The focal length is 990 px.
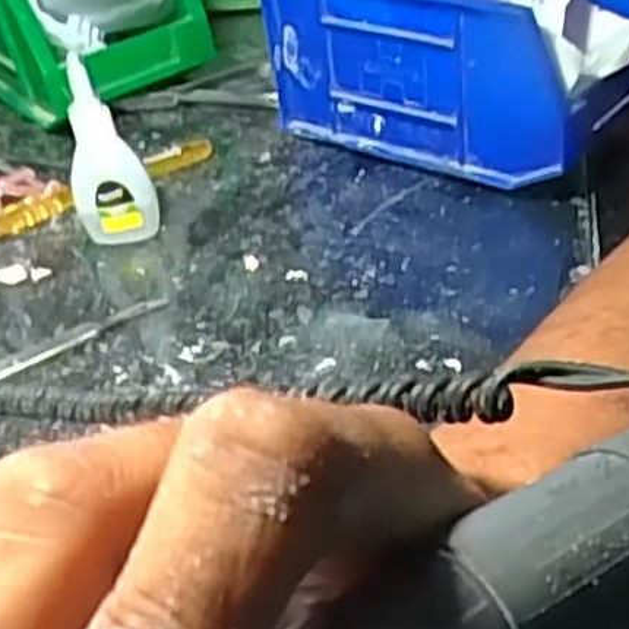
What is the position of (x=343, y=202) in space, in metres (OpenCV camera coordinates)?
(0.014, -0.053, 0.469)

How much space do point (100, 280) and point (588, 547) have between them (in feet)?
1.108

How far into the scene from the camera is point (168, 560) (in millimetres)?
103

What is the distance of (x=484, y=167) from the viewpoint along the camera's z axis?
1.488 feet

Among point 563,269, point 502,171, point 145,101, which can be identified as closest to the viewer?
point 563,269

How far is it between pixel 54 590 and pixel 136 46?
0.475m

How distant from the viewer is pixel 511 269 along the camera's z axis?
407 mm

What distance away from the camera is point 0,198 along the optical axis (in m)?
0.503

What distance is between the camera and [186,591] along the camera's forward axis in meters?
0.101

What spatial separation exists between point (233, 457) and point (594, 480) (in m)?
0.069

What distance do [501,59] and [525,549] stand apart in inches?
12.66

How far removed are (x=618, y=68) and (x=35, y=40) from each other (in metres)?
0.290

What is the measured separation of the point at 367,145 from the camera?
495 mm

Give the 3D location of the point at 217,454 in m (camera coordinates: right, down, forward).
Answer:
(-0.010, 0.015, 0.106)

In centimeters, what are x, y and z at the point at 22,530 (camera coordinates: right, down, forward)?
(-3.3, 2.5, 11.4)

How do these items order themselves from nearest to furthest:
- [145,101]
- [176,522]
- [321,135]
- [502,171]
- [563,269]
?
[176,522]
[563,269]
[502,171]
[321,135]
[145,101]

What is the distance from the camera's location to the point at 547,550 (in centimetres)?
13.7

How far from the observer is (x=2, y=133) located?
1.865 feet

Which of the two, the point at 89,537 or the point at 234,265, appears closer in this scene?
the point at 89,537

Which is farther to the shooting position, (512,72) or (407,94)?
(407,94)

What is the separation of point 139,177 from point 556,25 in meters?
0.203

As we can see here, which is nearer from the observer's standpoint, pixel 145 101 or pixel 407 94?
pixel 407 94

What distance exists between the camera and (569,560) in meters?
0.137
